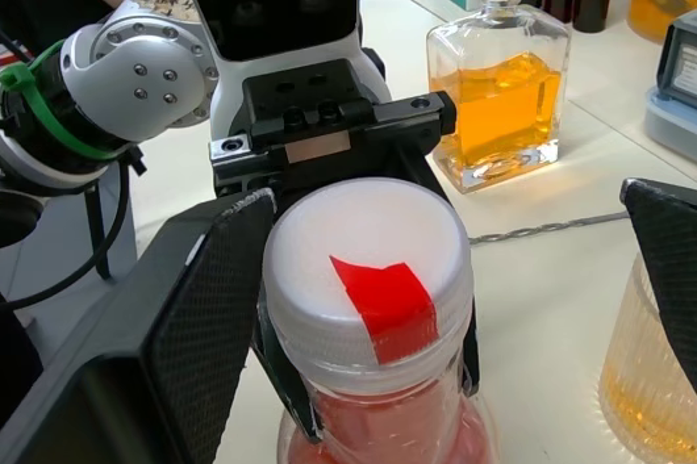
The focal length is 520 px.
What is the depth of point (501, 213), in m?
0.374
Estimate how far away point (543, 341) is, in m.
0.289
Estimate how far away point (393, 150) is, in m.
0.154
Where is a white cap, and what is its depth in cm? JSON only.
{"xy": [368, 271], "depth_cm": 8.9}
